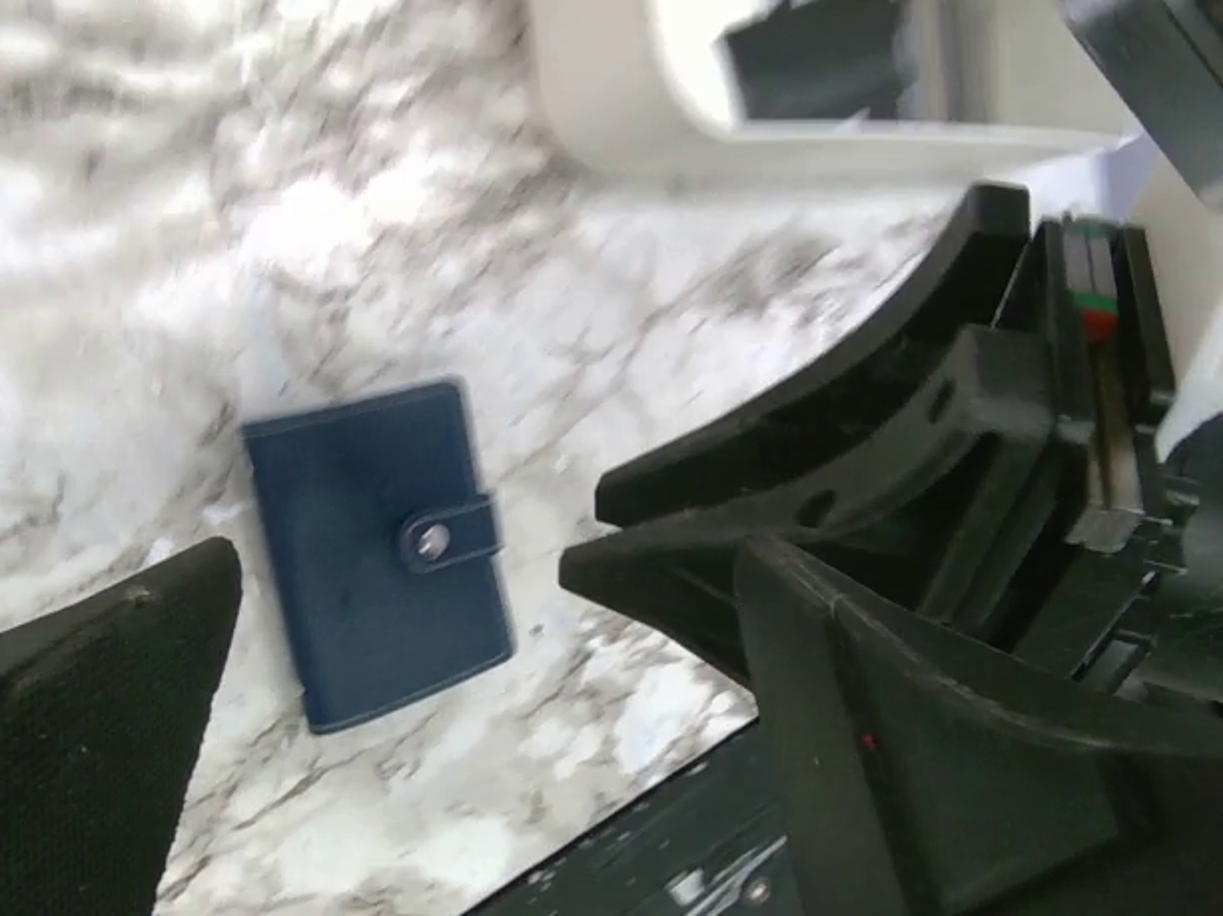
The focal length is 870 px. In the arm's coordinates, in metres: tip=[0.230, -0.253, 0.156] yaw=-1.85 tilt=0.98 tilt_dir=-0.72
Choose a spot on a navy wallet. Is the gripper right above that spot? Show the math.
Navy wallet: at (376, 507)
Where the gripper would land: (255, 499)
Offset right in the picture: about 0.038 m
Offset up in the picture: about -0.005 m
Picture right, in the arm's axes = (cos(yaw), sin(yaw)) = (cos(-1.85), sin(-1.85)) = (-0.276, -0.961)
Picture up, in the arm's axes = (-sin(yaw), cos(yaw)) = (0.961, -0.276)
Move = offset right * picture right + offset up * picture up = 0.038 * (-0.276, -0.961) + (-0.005) * (0.961, -0.276) = (-0.015, -0.035) m
Goal = tip + move = (0.230, -0.253) + (-0.015, -0.035) = (0.215, -0.288) m
Distance to move = sqrt((-0.015)^2 + (-0.035)^2) = 0.038 m
Lined up (within 0.02 m)? 0.038 >= 0.02, so no
